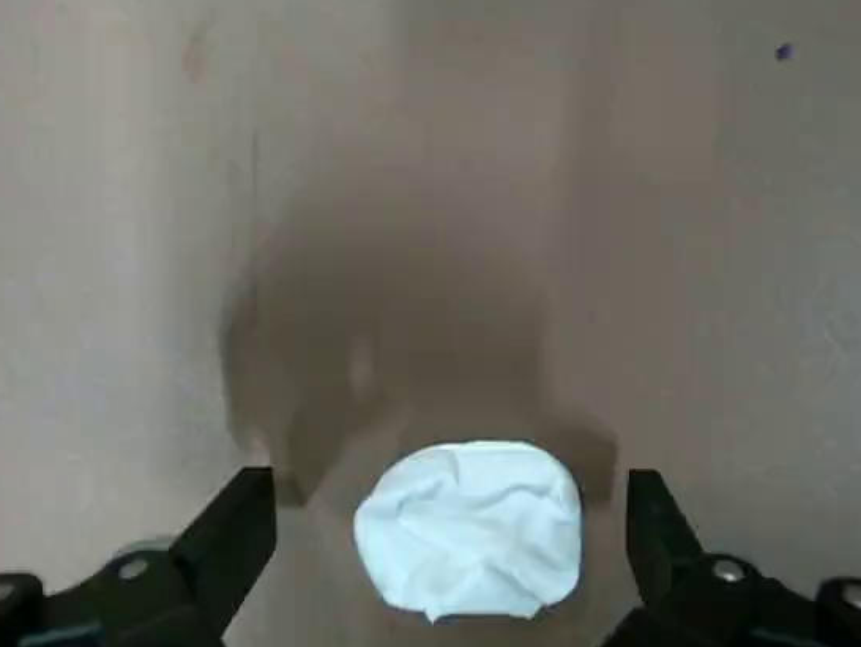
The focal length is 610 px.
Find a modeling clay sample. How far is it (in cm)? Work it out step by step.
Location: (470, 524)
Edges: (354, 536), (582, 525)
Span in the image = sqrt((582 - 354)**2 + (536 - 525)**2) = 228 px
Actual span ~ 5.1 cm
Distance from the camera = focal length * actual span / span in the image = 610 * 5.1 / 228 = 13.6 cm
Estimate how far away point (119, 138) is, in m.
0.135
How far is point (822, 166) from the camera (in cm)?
13.1
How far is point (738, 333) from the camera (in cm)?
13.9
